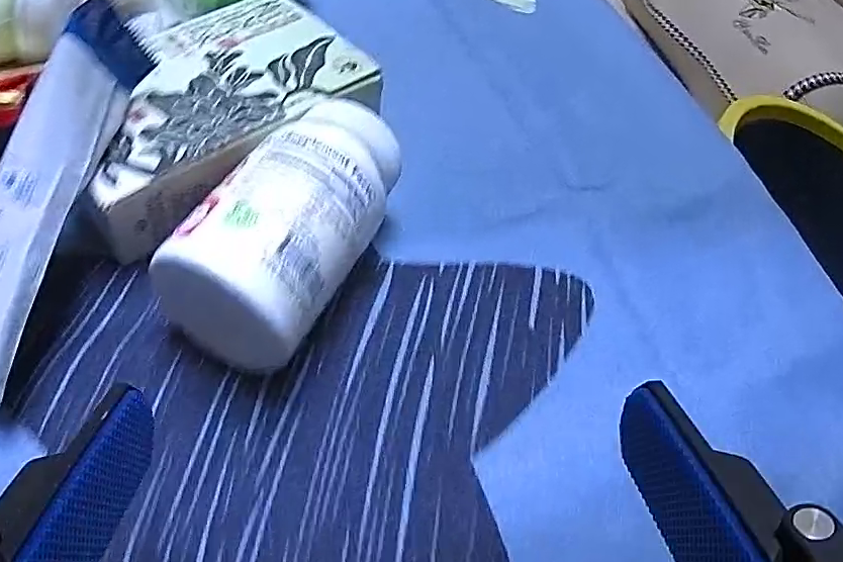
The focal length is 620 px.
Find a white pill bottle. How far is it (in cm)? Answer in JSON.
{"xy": [275, 241], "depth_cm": 16.1}
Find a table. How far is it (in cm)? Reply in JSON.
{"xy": [588, 129], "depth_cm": 27.5}
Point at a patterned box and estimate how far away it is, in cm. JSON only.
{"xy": [224, 129], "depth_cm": 19.7}
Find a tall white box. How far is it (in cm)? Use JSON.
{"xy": [32, 210], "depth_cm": 15.4}
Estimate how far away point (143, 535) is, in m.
0.145
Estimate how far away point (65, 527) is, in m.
0.072
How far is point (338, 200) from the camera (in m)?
0.177
